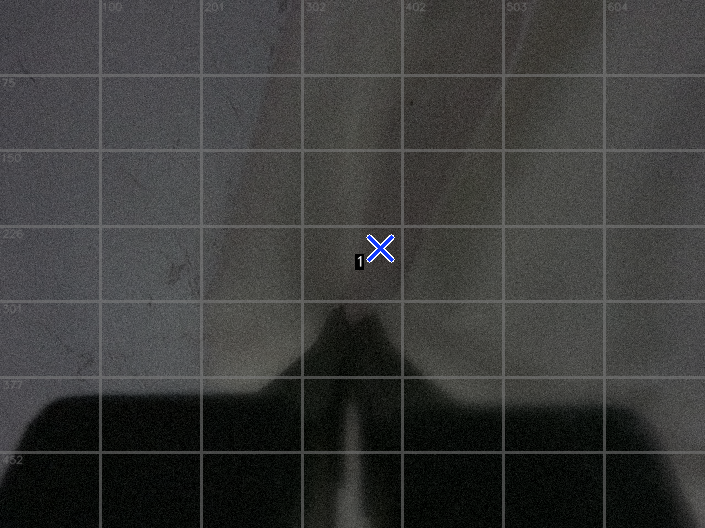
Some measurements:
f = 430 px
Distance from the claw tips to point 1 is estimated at 0.027 meters.
